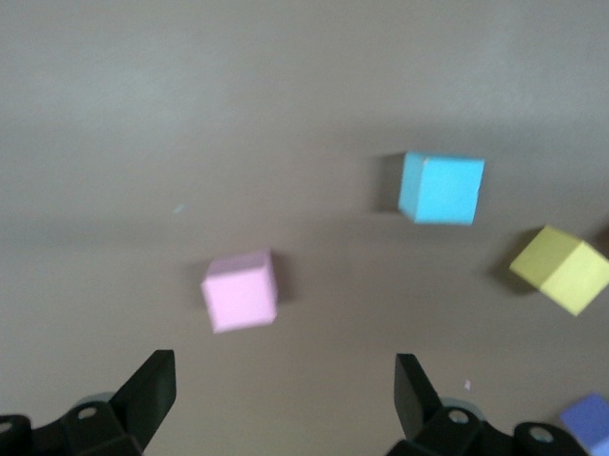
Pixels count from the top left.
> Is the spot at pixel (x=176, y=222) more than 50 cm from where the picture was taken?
No.
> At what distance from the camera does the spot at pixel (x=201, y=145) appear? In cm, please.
Its depth is about 39.3 cm.
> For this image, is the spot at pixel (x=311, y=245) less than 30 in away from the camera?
Yes.
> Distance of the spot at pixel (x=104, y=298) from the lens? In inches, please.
Looks like 17.4 in.
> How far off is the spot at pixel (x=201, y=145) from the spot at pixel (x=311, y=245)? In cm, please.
It comes to 16.2 cm.
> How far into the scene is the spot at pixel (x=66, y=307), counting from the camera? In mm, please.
443 mm, roughly.
